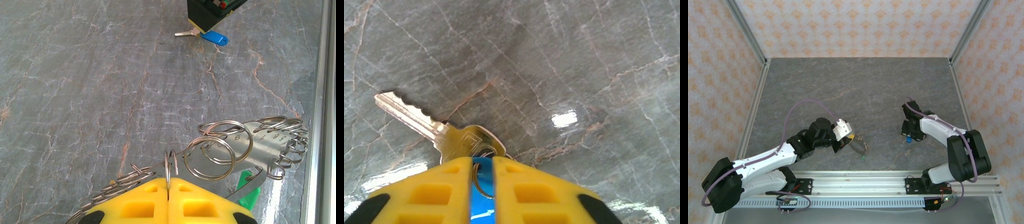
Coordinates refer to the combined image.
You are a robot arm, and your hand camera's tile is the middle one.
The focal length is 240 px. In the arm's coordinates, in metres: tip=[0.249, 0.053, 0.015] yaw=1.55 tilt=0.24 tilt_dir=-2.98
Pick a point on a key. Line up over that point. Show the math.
Key: pixel (415, 115)
Going straight down, the gripper lands at: (483, 167)
Error right in the image ≈ -0.026 m
Error up in the image ≈ 0.019 m
Image right, in the arm's axes = (cos(yaw), sin(yaw)) = (cos(1.55), sin(1.55)) = (0.021, 1.000)
Image up, in the arm's axes = (-sin(yaw), cos(yaw)) = (-1.000, 0.021)
Move = error right × image right + error up × image up = -0.026 × (0.021, 1.000) + 0.019 × (-1.000, 0.021) = (-0.020, -0.026) m
Goal = tip + move = (0.249, 0.053) + (-0.020, -0.026) = (0.229, 0.027) m
Length of the move = √((-0.020)² + (-0.026)²) = 0.033 m
Already lined up (within 0.02 m)? 0.033 ≥ 0.02, so no
